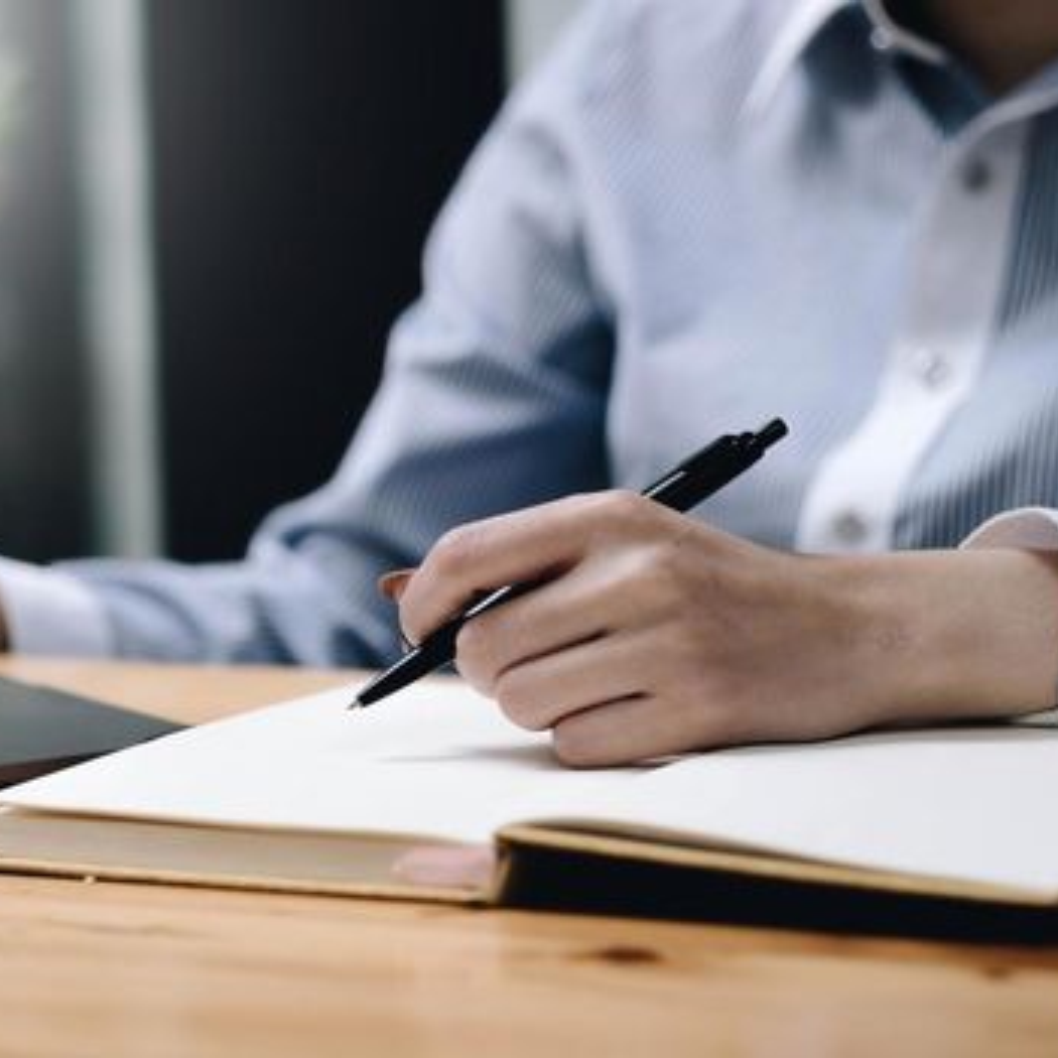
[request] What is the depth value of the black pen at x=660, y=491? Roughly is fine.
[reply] 84 cm
